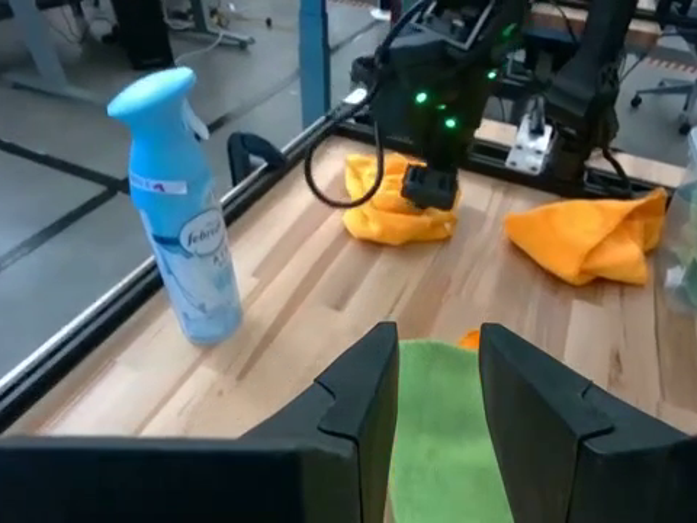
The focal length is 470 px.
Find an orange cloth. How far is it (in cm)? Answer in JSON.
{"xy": [590, 238], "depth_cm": 54.5}
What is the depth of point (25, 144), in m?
2.24
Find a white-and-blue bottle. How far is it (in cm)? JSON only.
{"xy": [173, 198], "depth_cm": 33.2}
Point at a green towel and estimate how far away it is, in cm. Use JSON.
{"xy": [447, 487], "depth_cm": 31.8}
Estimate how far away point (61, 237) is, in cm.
178.2
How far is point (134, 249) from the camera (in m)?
1.76
